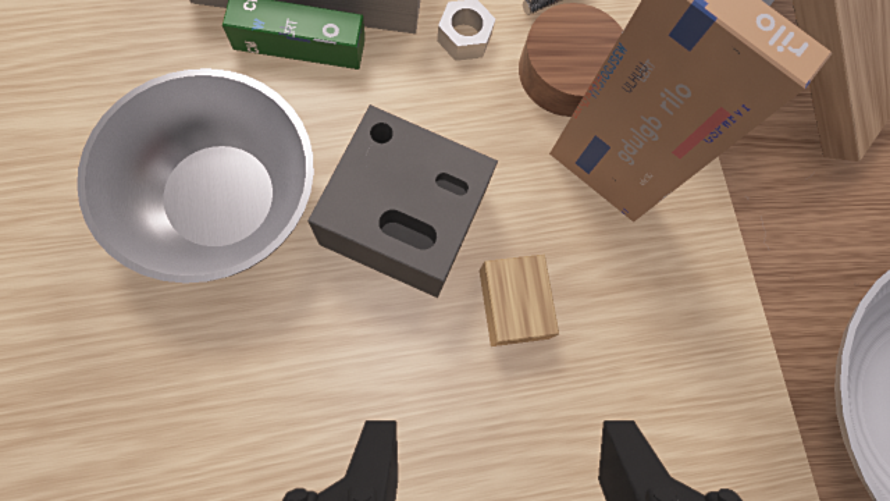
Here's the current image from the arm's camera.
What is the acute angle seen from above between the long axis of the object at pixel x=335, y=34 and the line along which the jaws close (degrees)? 7
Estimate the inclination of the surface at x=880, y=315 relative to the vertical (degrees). 51
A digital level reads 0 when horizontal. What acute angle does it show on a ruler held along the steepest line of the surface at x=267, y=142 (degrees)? 47
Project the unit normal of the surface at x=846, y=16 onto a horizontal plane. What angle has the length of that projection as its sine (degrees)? 43
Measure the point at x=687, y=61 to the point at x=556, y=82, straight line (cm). 10.0
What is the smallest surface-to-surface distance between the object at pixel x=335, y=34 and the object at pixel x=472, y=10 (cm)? 3.7
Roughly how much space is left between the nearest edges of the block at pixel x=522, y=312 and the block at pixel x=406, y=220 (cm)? 1.2
